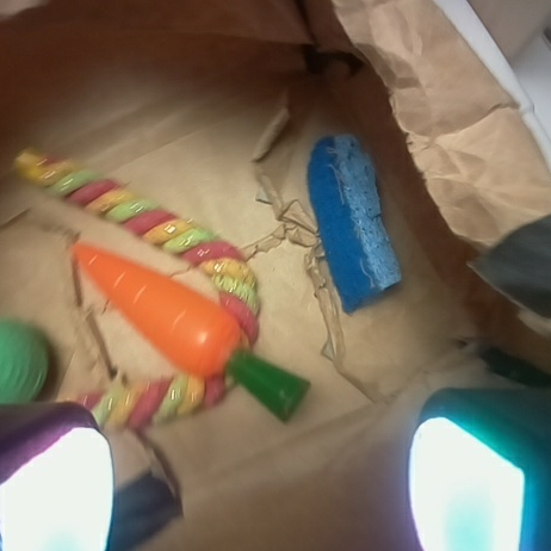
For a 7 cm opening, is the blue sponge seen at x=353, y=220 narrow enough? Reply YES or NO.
YES
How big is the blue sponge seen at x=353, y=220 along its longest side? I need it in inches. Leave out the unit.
2.9
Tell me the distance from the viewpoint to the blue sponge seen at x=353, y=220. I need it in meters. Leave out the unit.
0.163
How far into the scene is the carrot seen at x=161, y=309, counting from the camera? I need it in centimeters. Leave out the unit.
17.0
